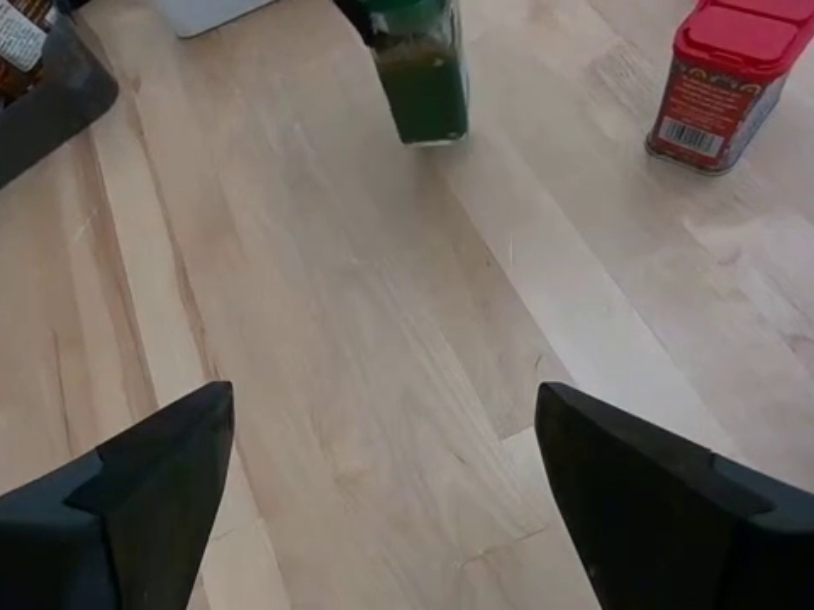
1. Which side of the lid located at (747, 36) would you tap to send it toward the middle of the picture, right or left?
right
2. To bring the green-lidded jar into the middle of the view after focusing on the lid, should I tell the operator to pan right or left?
left
